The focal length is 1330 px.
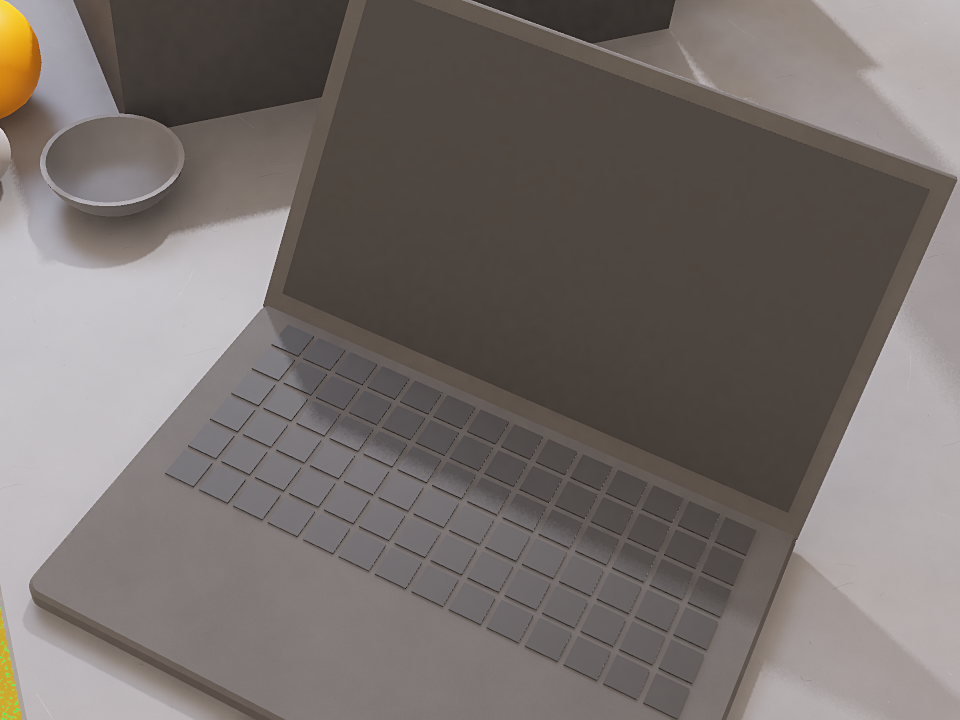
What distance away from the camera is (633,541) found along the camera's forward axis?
2.079ft

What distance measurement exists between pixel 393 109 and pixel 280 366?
0.468 ft

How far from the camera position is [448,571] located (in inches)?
24.16

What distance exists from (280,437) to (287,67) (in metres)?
0.28

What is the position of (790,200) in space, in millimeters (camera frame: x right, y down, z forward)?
(143, -73, 612)

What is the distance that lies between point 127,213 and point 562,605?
0.34m

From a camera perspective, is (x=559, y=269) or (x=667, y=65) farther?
(x=667, y=65)

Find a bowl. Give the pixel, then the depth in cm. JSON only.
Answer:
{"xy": [112, 163], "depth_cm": 78.5}

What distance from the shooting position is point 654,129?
0.62m

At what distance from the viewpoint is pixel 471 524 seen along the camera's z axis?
0.63m

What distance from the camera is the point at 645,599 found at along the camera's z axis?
0.61 meters

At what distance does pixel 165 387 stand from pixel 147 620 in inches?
5.63

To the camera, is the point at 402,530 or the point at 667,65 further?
the point at 667,65

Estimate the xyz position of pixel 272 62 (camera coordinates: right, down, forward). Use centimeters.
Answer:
(-12.7, -18.2, 81.3)

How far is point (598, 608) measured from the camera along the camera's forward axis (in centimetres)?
60.7

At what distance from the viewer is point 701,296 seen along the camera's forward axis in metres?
0.63

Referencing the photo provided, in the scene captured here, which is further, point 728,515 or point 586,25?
point 586,25

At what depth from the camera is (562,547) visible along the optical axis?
62.8 centimetres
